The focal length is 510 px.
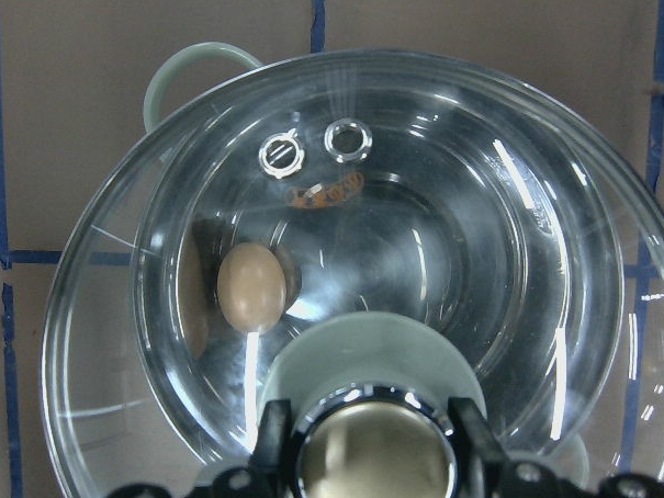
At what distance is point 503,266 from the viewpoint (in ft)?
0.935

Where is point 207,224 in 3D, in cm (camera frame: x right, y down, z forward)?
(-6.7, -1.3, 27.6)

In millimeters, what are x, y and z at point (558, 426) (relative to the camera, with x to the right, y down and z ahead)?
(111, 87, 249)

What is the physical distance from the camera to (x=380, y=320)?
0.167 m

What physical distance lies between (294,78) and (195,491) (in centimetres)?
15.7

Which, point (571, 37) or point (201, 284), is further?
point (571, 37)

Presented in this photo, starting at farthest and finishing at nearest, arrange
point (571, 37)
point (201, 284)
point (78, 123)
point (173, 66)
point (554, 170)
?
point (78, 123)
point (571, 37)
point (201, 284)
point (173, 66)
point (554, 170)

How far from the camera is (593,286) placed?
0.241 m

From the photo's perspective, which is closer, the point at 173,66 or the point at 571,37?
the point at 173,66

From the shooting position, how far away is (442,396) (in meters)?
0.150

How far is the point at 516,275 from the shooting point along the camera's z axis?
0.915ft

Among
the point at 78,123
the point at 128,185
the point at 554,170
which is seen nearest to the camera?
the point at 128,185

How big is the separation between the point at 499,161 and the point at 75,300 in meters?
0.201

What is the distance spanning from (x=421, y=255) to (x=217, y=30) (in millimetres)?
219

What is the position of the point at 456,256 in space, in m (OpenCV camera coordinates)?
(0.076, 0.004, 0.309)

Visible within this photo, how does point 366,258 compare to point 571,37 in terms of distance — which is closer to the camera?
point 366,258

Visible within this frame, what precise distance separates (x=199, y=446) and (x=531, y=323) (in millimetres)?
184

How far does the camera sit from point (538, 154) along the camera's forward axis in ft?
0.747

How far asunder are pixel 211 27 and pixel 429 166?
0.654ft

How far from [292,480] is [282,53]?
307 mm

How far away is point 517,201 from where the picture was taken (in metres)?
0.260

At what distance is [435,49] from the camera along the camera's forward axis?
35.9 cm

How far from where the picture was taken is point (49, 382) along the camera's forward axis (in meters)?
0.196
